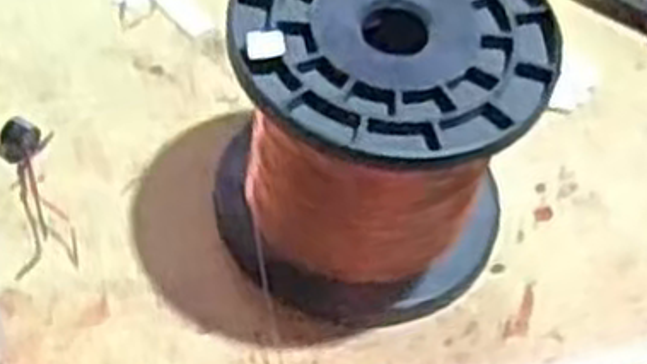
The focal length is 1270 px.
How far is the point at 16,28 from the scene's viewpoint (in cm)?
47.5

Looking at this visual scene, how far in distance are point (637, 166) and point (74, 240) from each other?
204 millimetres

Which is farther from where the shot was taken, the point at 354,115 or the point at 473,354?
the point at 473,354

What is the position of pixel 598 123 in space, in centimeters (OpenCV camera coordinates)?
(10.2, -2.1, 47.8)

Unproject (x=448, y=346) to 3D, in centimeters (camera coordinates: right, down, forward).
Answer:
(4.0, 5.3, 41.1)

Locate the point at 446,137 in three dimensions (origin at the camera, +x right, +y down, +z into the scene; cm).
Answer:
(3.4, -1.2, 35.5)

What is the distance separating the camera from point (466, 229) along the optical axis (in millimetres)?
423

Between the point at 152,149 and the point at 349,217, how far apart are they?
84 millimetres

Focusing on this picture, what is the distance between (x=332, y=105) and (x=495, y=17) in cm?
6.2

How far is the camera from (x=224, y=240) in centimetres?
42.6

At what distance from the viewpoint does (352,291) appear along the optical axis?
1.335 ft

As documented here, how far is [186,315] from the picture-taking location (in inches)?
16.06

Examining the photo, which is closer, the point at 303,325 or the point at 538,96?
the point at 538,96

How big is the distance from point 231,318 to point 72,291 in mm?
52

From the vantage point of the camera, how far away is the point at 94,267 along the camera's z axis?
0.414 meters

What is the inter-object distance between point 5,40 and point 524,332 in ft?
0.714

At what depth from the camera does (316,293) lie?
40.8 cm

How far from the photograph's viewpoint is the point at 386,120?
0.356 meters

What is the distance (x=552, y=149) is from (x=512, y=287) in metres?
0.068

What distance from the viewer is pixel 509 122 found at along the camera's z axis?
0.358 meters
